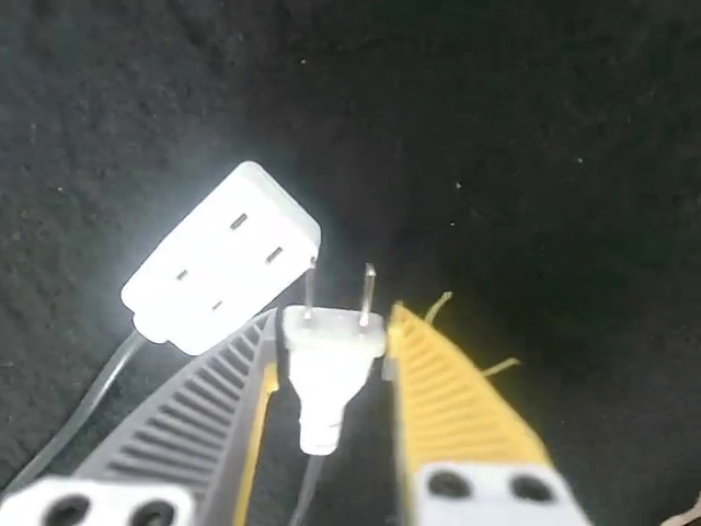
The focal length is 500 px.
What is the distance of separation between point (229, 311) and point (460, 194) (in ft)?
0.25

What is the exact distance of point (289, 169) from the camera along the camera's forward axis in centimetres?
14.6

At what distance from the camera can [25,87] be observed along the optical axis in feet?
0.46

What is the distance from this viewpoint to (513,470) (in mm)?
75

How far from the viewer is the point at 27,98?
0.459 ft

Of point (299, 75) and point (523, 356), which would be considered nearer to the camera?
point (299, 75)

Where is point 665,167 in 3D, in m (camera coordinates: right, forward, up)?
(0.096, 0.147, 0.026)

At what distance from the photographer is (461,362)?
0.11 meters

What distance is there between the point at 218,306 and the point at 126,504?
0.07m

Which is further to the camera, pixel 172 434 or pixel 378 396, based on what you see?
pixel 378 396

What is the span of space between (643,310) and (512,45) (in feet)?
0.31

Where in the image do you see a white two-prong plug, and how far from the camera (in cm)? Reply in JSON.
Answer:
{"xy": [326, 367], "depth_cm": 12.8}

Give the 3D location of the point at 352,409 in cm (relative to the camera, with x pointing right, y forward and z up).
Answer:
(0.5, 17.1, -5.3)

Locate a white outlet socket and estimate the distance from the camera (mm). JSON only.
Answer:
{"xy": [225, 258], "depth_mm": 135}

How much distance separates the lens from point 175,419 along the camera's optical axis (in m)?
0.09

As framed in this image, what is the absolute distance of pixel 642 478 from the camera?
0.18 m

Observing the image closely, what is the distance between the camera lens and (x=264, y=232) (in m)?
0.13

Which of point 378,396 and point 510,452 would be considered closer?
point 510,452

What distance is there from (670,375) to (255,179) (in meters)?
0.15
